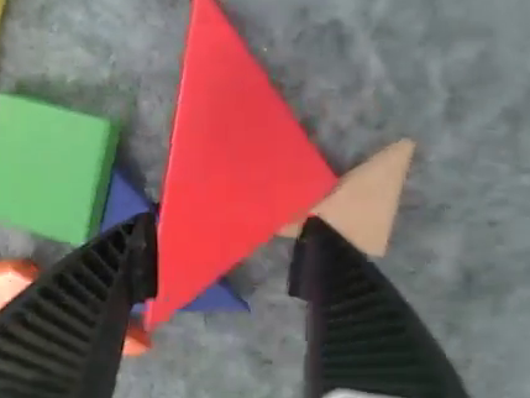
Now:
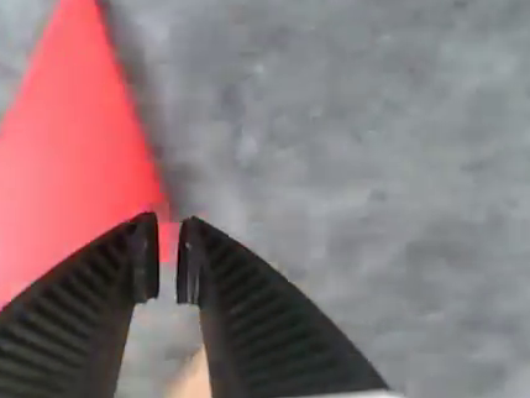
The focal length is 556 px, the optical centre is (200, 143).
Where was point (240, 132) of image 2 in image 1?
out of view
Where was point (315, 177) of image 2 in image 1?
[435, 38]
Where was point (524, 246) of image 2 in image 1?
out of view
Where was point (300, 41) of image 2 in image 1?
out of view
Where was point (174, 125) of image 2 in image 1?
out of view
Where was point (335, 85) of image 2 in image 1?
out of view
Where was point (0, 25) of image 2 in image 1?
out of view
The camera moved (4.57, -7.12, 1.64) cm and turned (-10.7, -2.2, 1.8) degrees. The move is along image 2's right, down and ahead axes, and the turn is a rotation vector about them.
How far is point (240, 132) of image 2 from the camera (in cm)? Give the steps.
Match in image 1: out of view, so can't triangulate
Estimated depth ≈ 13.3 cm
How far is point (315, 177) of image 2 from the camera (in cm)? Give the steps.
Match in image 1: (435, 38)
Lens distortion: small
With the camera's turn undone = (435, 38) rotated by (10.7, 2.2, -1.8) degrees = (470, -86)
Shift in y = -86 - 177 = -263 px
Pixels from centre = -86 - 143 = -229 px
Depth = (focal length × move down - pixels from centre × move ahead) / shift = (556 × (-7.12) - (-229) × 1.64) / (-263) = (-3958.72 - (-375.56)) / (-263) = -3583.16 / (-263) = 13.6 cm
